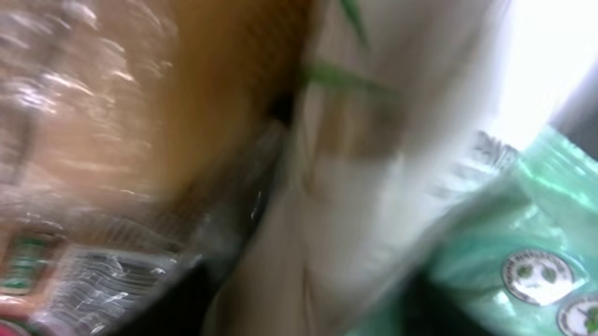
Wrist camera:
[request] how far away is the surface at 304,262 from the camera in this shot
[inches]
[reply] roughly 3.1 in
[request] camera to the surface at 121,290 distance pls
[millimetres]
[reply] roughly 93 mm
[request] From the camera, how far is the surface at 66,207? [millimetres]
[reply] roughly 70 mm
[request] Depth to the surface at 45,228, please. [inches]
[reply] roughly 2.9 in
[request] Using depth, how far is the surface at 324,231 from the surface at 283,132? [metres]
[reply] roughly 0.027 m
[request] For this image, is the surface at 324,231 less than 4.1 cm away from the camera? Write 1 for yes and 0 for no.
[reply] 0
